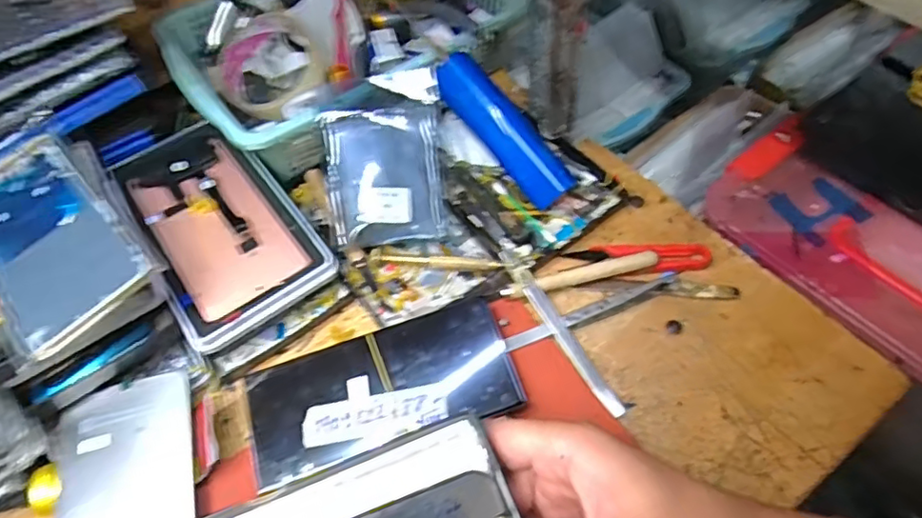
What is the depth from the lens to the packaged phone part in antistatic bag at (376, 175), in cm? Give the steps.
Edge pixels: (378, 109), (390, 244)
True size across the view: about 10.0 cm
Apparent size = sqrt((390 - 378)^2 + (244 - 109)^2) = 136 px
Focal length: about 610 px
Depth = focal length * true size / apparent size = 610 * 10.0 / 136 = 44.9 cm
